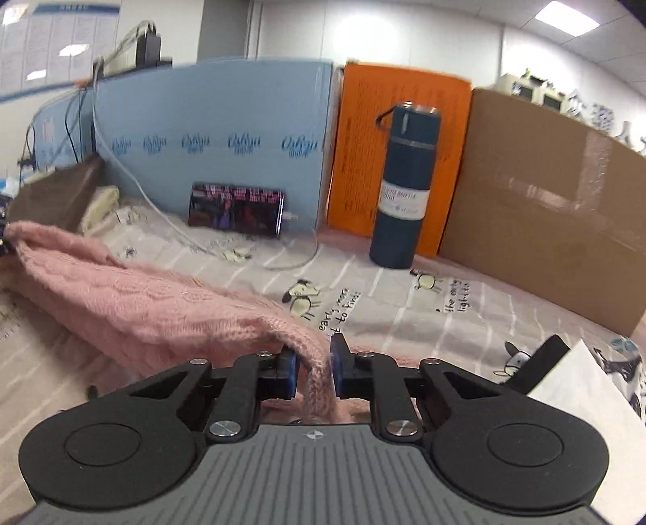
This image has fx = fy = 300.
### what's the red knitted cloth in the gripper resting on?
The knitted cloth is pink, not red, and it's lying on a patterned table cover.

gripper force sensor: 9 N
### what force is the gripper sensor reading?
The gripper force sensor reads 9 N.

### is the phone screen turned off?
No, it's lit up

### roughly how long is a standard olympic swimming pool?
50 metres

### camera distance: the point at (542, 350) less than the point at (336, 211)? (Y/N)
Y

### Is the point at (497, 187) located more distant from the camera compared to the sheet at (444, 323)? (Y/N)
Y

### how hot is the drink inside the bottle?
Can't tell from a photo

